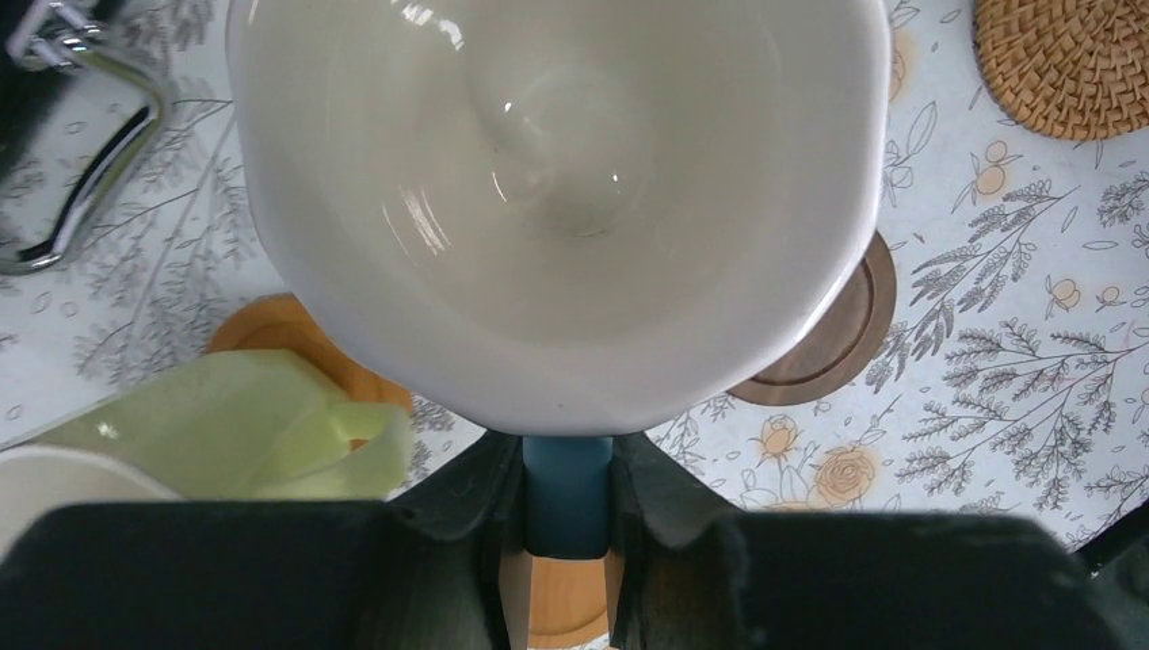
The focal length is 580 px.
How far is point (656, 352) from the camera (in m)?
0.086
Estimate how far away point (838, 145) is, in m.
0.076
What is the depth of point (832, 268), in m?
0.078
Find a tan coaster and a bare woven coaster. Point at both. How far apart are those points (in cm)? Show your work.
Tan coaster: at (835, 351), depth ≈ 24.6 cm
Bare woven coaster: at (1062, 48), depth ≈ 21.3 cm
Difference in the image plane ≈ 13.3 cm
Depth difference = 24.6 - 21.3 = 3.3 cm
Straight-line distance = sqrt(difference in the image plane^2 + depth difference^2) = sqrt(13.3^2 + 3.3^2) = 13.7 cm
